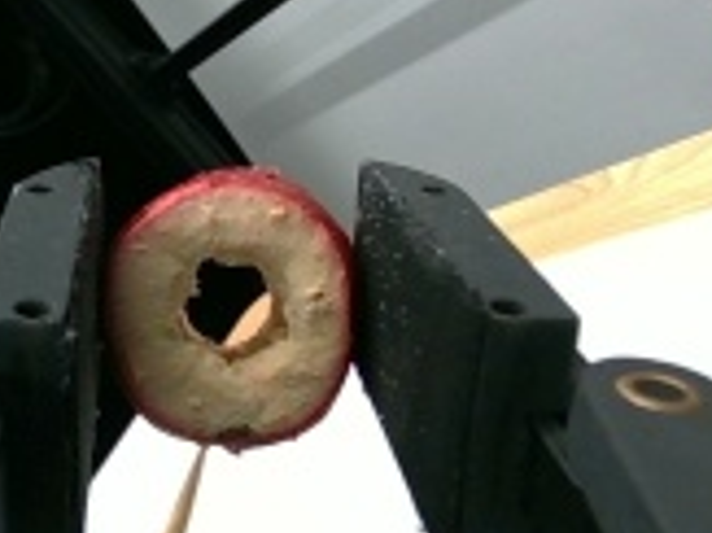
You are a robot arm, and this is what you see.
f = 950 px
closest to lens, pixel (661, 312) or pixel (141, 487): pixel (661, 312)
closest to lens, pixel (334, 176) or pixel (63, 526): pixel (63, 526)
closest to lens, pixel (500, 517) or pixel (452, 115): pixel (500, 517)
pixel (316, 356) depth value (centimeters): 10.9
